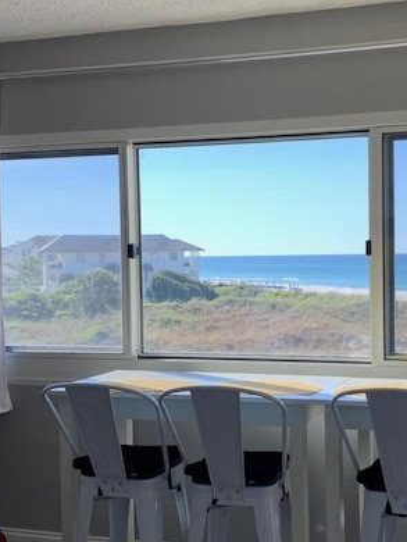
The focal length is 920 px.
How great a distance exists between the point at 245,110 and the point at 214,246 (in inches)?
25.8

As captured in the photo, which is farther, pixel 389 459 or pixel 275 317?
pixel 275 317

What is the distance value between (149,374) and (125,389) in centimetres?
84

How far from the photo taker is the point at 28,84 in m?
4.58

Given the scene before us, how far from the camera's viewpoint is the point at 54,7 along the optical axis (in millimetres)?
3969

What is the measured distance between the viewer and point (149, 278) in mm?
4493

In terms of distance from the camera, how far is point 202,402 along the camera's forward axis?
326cm

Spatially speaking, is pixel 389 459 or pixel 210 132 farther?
pixel 210 132

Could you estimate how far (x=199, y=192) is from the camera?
4.39m

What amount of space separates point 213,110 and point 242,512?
1.83 meters

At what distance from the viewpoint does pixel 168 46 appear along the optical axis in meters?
4.27

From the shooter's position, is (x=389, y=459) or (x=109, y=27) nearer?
(x=389, y=459)

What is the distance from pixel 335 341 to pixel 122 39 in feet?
5.62

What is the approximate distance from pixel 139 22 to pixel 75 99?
52cm

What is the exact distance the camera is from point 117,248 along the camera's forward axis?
4.51 metres

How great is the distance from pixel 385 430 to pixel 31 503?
7.24 ft

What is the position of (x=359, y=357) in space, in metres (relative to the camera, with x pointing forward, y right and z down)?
(4.04, 0.69, 0.39)

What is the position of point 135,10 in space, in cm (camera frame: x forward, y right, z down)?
(400, -29, -111)

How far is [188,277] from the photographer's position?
4420 mm

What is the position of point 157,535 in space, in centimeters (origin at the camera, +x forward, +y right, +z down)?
(343, -17, 99)

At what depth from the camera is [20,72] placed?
4.43m
